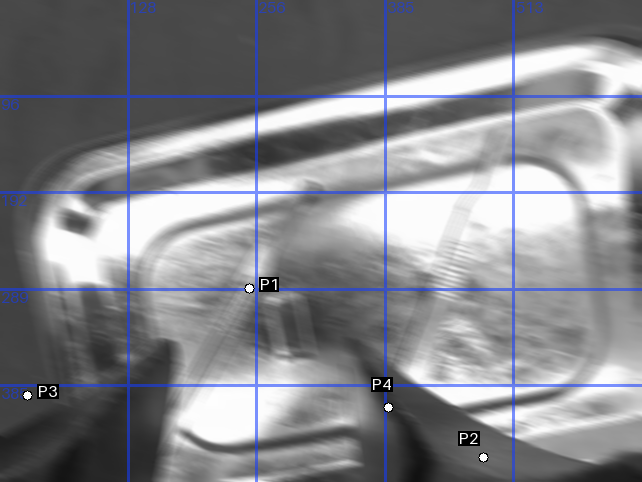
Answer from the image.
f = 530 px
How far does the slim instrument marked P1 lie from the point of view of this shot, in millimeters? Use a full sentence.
Measured from the camera, the slim instrument marked P1 is 209 millimetres away.

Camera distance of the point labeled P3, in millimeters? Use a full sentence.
The depth of the point labeled P3 is 212 millimetres.

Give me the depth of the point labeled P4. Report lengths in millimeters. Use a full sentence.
Relative to the camera, the point labeled P4 sits at a depth of 95 millimetres.

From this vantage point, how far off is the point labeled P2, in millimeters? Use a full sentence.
The point labeled P2 has a depth from the camera of 70 millimetres.

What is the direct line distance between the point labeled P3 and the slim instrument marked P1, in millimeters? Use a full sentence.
The direct distance between the point labeled P3 and the slim instrument marked P1 works out to 107 millimetres.

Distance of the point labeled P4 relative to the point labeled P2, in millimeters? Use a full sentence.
From the point labeled P2 to the point labeled P4 it is 26 millimetres.

